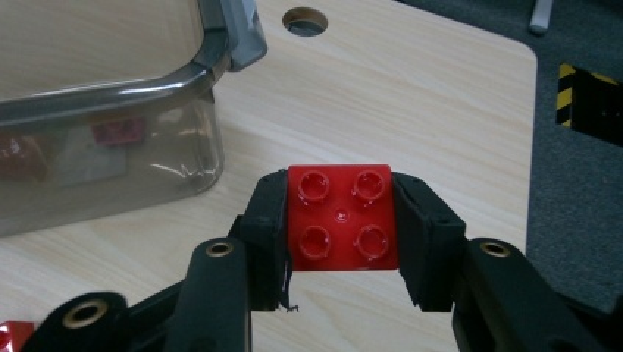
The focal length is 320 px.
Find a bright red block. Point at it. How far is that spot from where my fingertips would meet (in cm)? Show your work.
Where the fingertips would meet: at (336, 194), depth ~ 11.2 cm
Bright red block: at (340, 194), depth ~ 9.5 cm
Ahead = object depth - fingertip depth = 9.5 - 11.2 = -1.7 cm
Right of the fingertips ~ 0.0 cm
Down from the fingertips ~ -0.1 cm
Total distance = sqrt(ahead**2 + right**2 + down**2) = sqrt((-1.7)**2 + 0.0**2 + (-0.1)**2) = 1.7 cm
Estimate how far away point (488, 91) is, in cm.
32.0
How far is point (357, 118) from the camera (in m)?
0.290
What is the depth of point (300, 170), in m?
0.097
